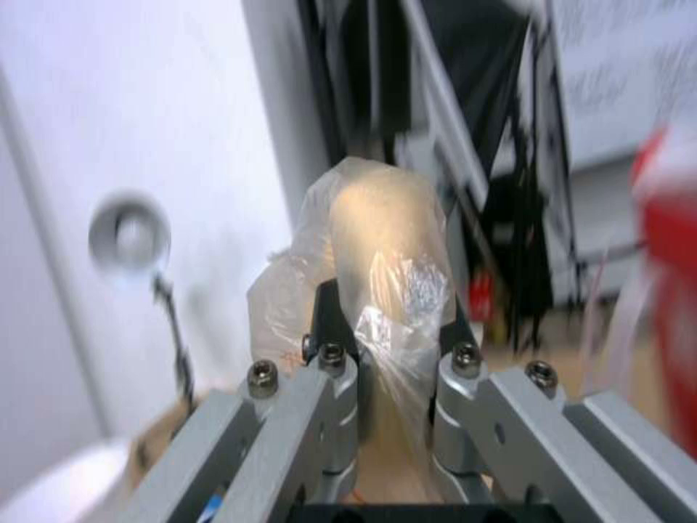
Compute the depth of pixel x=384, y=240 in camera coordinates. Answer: Estimated at 120 millimeters.
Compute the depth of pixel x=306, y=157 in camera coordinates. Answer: Estimated at 866 millimeters.
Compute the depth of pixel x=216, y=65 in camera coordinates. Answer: Estimated at 780 millimeters.
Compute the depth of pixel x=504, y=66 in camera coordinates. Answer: Estimated at 1086 millimeters.
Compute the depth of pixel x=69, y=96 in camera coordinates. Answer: Estimated at 917 millimeters.
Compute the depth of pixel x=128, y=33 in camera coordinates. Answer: Estimated at 839 millimeters.
